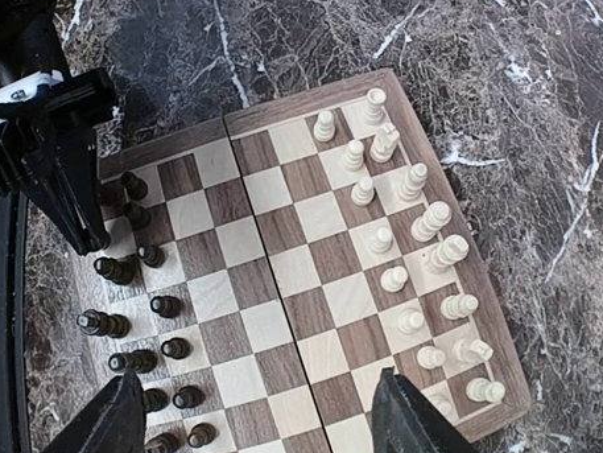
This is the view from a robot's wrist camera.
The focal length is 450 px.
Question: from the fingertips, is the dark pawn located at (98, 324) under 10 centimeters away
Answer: No.

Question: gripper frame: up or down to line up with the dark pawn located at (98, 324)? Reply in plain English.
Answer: In the gripper's frame, pointing straight at the dark pawn located at (98, 324) requires the gripper to move down.

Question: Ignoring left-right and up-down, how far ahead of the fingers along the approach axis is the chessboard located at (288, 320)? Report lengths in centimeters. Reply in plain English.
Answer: The fingertips would draw level with the chessboard located at (288, 320) after a forward move of 15.6 centimeters.

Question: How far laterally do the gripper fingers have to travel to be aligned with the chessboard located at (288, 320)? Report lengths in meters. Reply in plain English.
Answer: Lining my fingers up with the chessboard located at (288, 320) takes a sideways move of 0.020 meters to the right.

